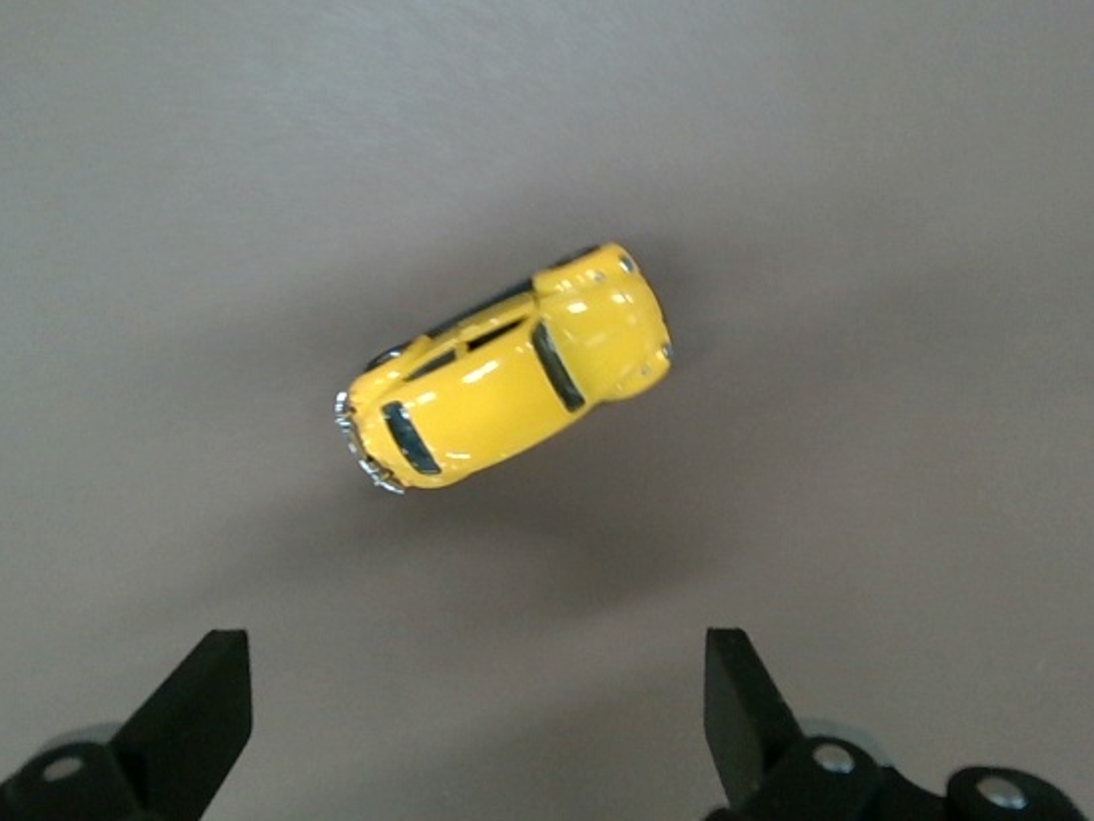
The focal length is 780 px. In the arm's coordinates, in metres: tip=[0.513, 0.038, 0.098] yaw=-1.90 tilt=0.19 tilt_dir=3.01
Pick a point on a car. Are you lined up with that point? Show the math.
Car: at (507, 367)
Where the gripper would land: (486, 448)
Gap right in the picture ~ 0.008 m
Gap up in the picture ~ 0.039 m
Picture right, in the arm's axes = (cos(yaw), sin(yaw)) = (cos(-1.90), sin(-1.90)) = (-0.323, -0.946)
Picture up, in the arm's axes = (-sin(yaw), cos(yaw)) = (0.946, -0.323)
Move = gap right * picture right + gap up * picture up = 0.008 * (-0.323, -0.946) + 0.039 * (0.946, -0.323) = (0.034, -0.020) m
Target = tip + move = (0.513, 0.038) + (0.034, -0.020) = (0.547, 0.018) m
Length of the move = sqrt(0.034**2 + (-0.020)**2) = 0.039 m
Lined up (within 0.02 m)? 0.039 >= 0.02, so no
